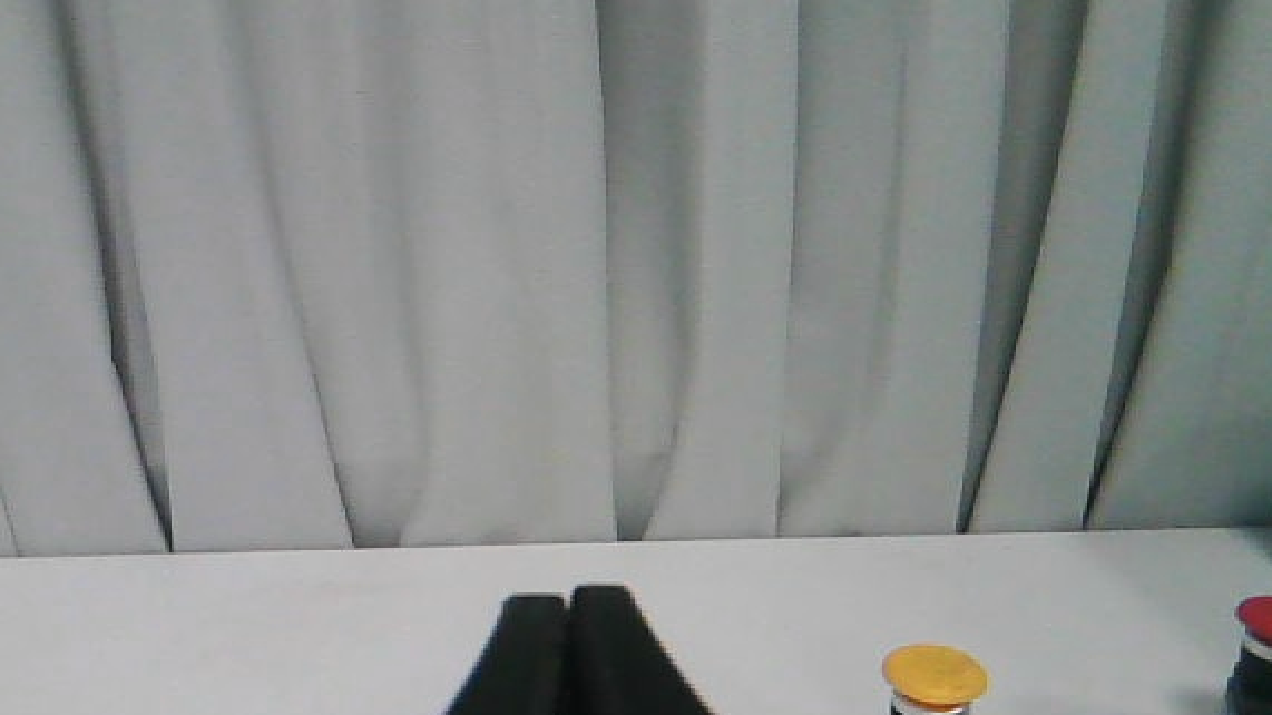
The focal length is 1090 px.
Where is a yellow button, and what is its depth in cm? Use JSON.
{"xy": [936, 676], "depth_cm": 41.9}
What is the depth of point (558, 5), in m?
0.57
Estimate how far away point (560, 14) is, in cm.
56.9
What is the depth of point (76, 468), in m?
0.65
